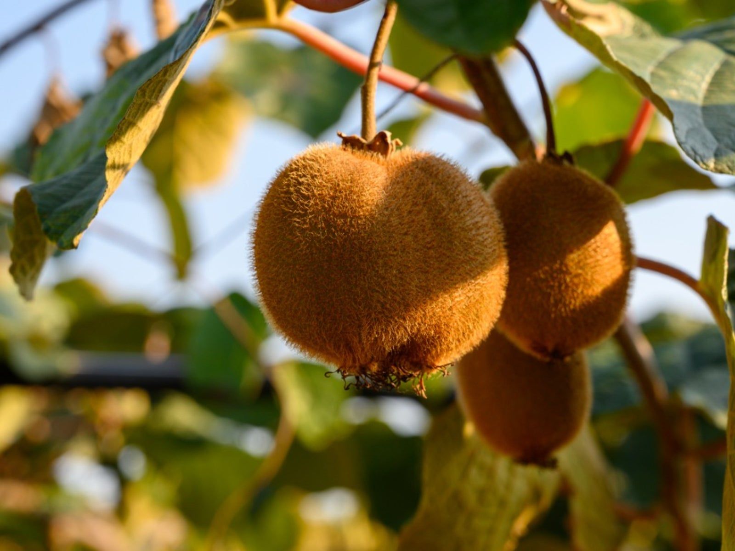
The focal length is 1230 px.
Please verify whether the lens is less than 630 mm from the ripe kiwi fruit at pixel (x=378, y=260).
Yes
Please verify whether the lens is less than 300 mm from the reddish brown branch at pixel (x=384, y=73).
No
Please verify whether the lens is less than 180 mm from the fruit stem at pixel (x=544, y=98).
No
